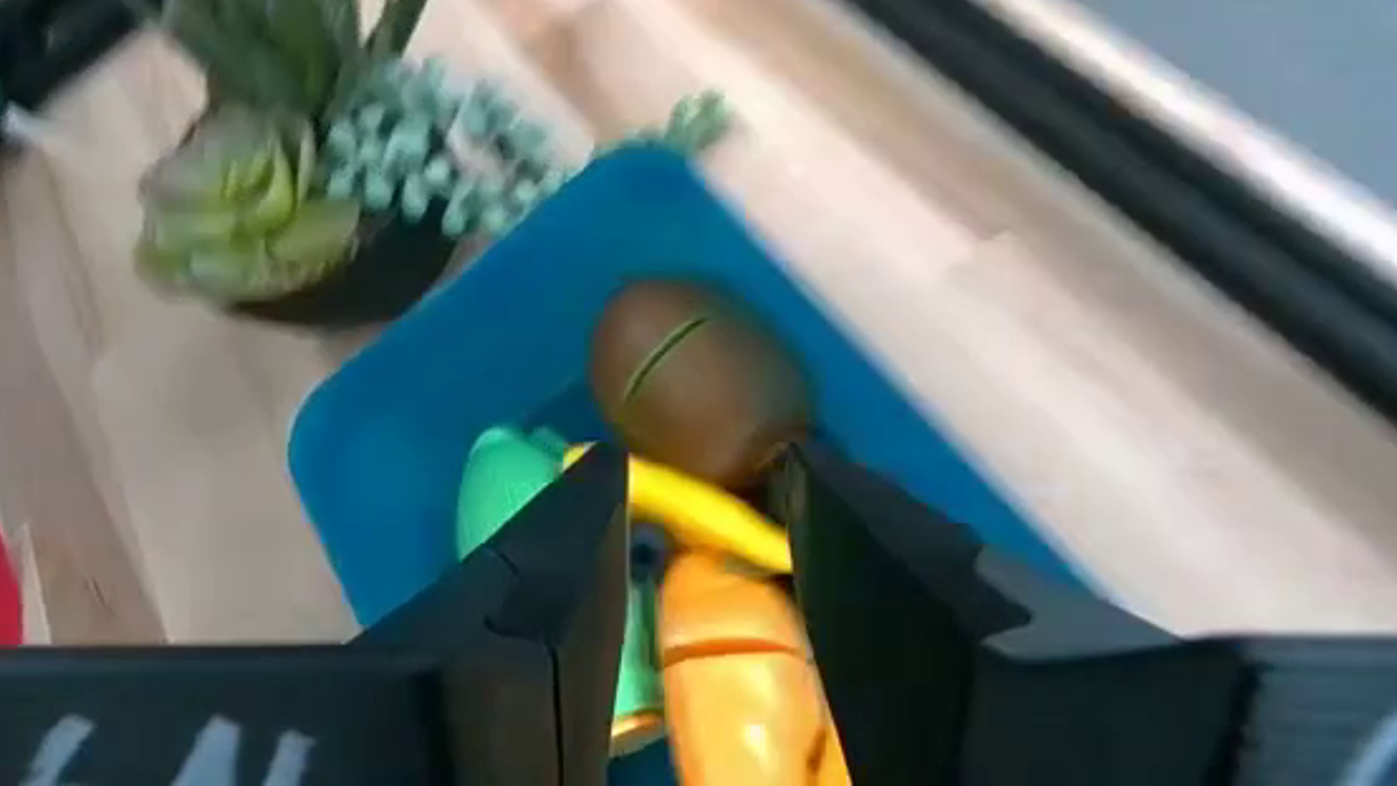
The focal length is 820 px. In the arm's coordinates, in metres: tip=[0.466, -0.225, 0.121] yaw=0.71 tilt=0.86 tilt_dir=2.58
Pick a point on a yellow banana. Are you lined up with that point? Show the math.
Yellow banana: pixel (711, 521)
Going straight down, the gripper lands at: (833, 600)
Error right in the picture ≈ -0.022 m
Error up in the picture ≈ 0.013 m
Picture right, in the arm's axes = (cos(yaw), sin(yaw)) = (cos(0.71), sin(0.71)) = (0.758, 0.652)
Picture up, in the arm's axes = (-sin(yaw), cos(yaw)) = (-0.652, 0.758)
Move = error right × picture right + error up × picture up = -0.022 × (0.758, 0.652) + 0.013 × (-0.652, 0.758) = (-0.025, -0.004) m
New position = tip + move = (0.466, -0.225) + (-0.025, -0.004) = (0.441, -0.229) m
Distance to move = √((-0.025)² + (-0.004)²) = 0.025 m
Lined up (within 0.02 m)? 0.025 ≥ 0.02, so no
